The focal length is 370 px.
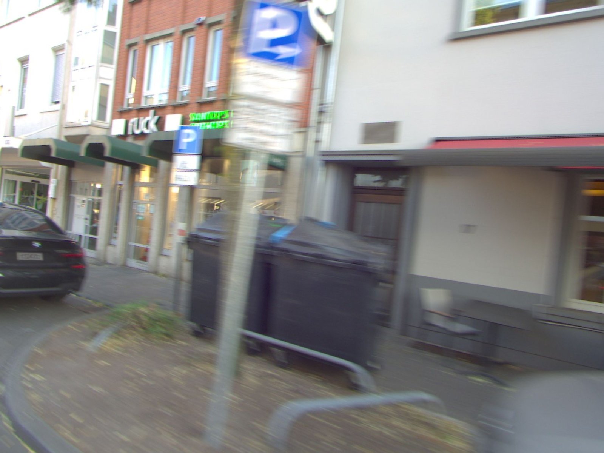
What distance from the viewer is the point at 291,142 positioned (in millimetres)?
2460

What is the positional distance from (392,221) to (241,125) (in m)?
4.58

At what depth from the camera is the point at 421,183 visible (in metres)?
5.98

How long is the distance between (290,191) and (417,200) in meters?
2.35

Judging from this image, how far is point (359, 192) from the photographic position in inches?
266

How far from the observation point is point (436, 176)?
5.89 m

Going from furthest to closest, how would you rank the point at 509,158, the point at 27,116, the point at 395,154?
the point at 27,116
the point at 395,154
the point at 509,158

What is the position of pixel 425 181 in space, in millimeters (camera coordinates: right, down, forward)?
(1952, -687, 5973)

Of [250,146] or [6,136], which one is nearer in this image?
[250,146]

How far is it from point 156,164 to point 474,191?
6999mm

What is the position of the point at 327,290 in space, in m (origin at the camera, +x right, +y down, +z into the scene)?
(0.26, 0.63, 3.77)

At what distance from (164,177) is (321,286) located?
6.48 m

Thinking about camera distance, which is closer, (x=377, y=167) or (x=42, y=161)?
(x=377, y=167)

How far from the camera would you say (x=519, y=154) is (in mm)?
3643

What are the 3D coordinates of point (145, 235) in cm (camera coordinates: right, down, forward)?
(-471, 27, 1111)

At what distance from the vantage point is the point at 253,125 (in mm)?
2370

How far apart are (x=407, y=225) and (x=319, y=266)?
2.89 meters

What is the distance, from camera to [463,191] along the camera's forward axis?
5690mm

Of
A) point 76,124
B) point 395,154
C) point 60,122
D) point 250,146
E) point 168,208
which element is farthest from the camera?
point 60,122

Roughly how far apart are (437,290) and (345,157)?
2521mm

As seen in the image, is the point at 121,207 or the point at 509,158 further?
the point at 121,207

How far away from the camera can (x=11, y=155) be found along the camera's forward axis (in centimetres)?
1230

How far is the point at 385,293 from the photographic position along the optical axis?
154 inches
